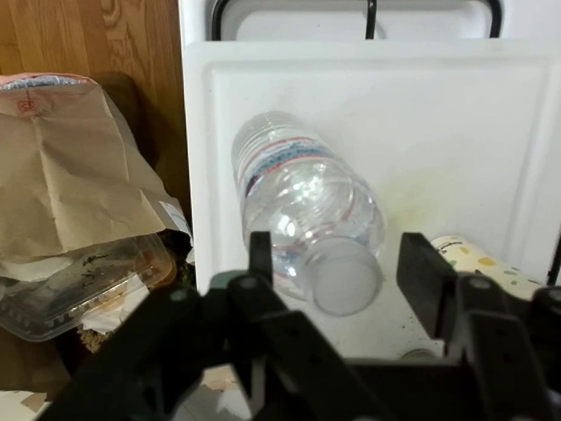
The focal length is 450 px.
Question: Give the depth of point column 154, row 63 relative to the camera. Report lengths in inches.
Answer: roughly 48.4 in

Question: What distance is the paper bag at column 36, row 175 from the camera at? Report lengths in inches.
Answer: roughly 19.6 in

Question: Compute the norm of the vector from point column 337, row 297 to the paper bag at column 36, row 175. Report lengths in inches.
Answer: roughly 18.1 in

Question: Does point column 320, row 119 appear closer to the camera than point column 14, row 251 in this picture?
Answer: yes

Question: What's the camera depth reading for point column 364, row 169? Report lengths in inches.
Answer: roughly 14.0 in

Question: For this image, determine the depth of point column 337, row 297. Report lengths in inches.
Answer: roughly 6.2 in

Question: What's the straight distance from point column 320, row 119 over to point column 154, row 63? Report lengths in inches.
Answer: roughly 40.5 in

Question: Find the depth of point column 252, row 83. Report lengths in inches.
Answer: roughly 12.6 in

